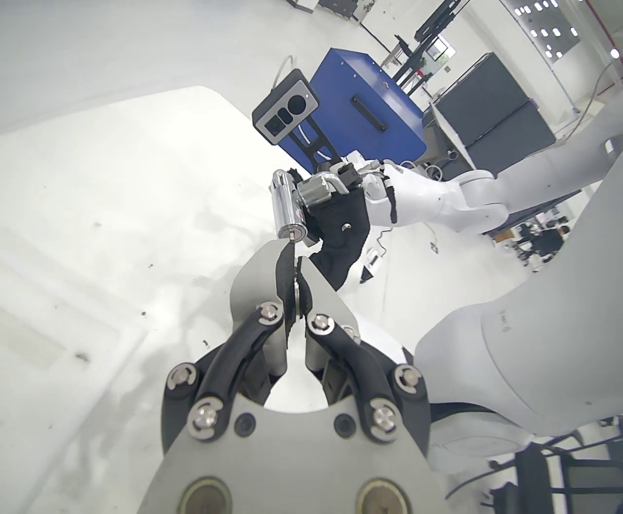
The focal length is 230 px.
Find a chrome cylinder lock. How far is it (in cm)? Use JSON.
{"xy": [288, 207], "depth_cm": 14.9}
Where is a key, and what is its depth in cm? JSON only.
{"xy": [297, 293], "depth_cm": 11.9}
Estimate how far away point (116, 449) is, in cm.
20.3
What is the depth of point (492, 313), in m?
0.369
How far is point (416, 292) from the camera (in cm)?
193.7
